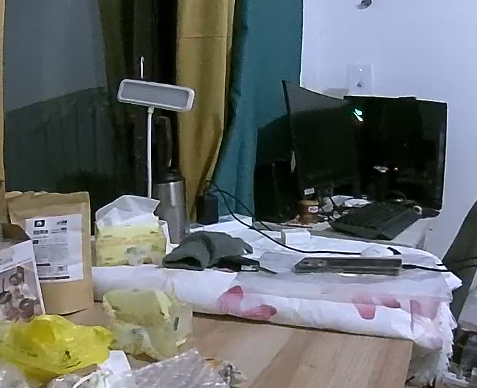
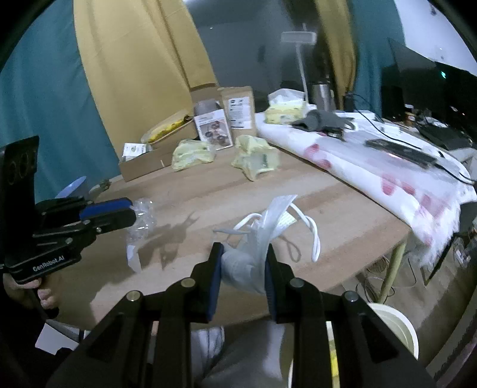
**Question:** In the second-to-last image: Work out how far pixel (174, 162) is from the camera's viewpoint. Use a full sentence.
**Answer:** The distance between the lens and pixel (174, 162) is 102.8 centimetres.

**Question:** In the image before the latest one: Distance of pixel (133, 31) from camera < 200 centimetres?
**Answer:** yes

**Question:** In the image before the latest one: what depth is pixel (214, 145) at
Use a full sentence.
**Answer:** Pixel (214, 145) has a depth from the camera of 99.8 centimetres.

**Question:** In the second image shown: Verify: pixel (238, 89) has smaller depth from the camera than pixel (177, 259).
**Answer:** no

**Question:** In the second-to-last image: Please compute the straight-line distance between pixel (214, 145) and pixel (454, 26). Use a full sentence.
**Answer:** From pixel (214, 145) to pixel (454, 26) it is 143.5 centimetres.

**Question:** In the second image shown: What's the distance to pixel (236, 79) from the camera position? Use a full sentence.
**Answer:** The z-distance from the camera to pixel (236, 79) is 68.9 centimetres.

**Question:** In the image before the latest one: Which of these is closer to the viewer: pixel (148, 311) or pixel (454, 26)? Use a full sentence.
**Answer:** Looking at pixel (148, 311) and pixel (454, 26), the camera sits closer to pixel (148, 311).

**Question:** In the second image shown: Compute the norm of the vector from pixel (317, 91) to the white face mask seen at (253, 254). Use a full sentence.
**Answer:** The segment joining pixel (317, 91) and the white face mask seen at (253, 254) has a length of 66.1 centimetres.

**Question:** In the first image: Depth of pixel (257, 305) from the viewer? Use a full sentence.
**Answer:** The camera is separated from pixel (257, 305) by 51.0 centimetres.

